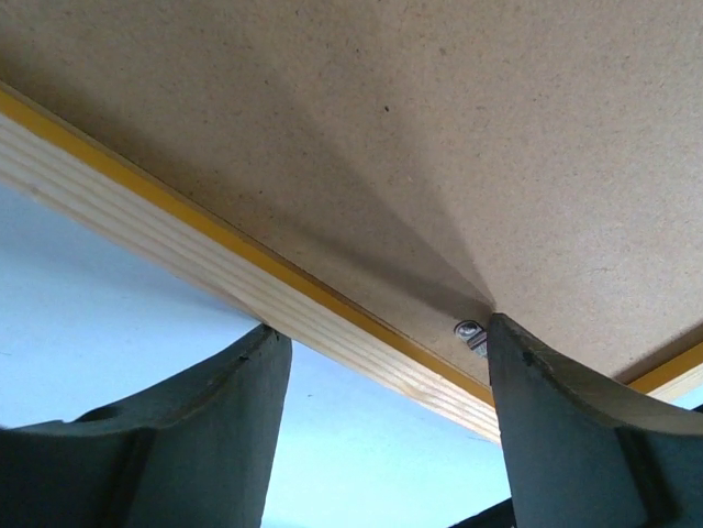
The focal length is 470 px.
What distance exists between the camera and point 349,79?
0.315 ft

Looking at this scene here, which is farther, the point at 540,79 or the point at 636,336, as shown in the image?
the point at 636,336

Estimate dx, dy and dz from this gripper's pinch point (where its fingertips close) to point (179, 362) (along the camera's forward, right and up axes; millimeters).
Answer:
(14, -69, -14)

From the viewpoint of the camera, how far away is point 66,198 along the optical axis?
106 mm

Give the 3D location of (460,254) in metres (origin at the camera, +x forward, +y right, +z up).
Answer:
(0.128, 0.030, 0.003)

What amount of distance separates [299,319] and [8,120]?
0.077 m

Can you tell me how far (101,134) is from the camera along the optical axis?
0.104 metres

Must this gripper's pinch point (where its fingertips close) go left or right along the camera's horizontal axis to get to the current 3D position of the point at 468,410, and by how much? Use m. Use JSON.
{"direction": "right", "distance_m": 0.030}

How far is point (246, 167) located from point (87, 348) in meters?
0.089

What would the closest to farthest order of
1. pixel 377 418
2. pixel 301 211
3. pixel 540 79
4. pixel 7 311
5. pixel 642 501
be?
pixel 642 501, pixel 540 79, pixel 301 211, pixel 7 311, pixel 377 418

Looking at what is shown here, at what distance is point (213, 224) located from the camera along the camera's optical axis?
117 mm

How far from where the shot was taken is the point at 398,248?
126 mm

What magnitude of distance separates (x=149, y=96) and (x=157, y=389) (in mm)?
58

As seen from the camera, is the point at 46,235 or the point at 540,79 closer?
the point at 540,79

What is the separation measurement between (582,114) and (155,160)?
95 mm

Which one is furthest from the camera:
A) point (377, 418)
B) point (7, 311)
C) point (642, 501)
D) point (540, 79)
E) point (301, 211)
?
point (377, 418)

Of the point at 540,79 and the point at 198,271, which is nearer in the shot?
the point at 540,79

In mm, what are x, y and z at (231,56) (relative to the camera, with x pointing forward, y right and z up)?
(93, -23, 40)

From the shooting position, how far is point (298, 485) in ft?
0.728

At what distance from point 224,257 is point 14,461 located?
0.077 metres

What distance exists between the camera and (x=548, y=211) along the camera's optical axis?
118 mm

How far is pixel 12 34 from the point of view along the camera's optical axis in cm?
9.1

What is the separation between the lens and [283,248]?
0.412 feet

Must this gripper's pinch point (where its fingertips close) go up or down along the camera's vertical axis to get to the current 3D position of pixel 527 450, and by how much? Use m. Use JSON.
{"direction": "down", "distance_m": 0.021}

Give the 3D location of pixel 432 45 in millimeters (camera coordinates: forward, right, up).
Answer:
(91, 16, 43)

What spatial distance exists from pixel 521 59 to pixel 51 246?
12.5 centimetres

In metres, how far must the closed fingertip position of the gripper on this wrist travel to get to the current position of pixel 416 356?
0.013
